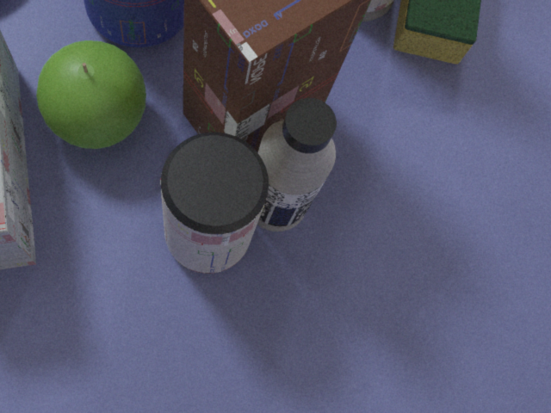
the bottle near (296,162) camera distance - 428mm
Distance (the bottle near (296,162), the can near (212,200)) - 56mm
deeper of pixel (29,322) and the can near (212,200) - Pixel (29,322)
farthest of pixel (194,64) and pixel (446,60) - Pixel (446,60)
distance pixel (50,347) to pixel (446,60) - 396mm
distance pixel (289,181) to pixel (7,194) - 181mm
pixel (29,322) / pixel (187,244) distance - 141mm
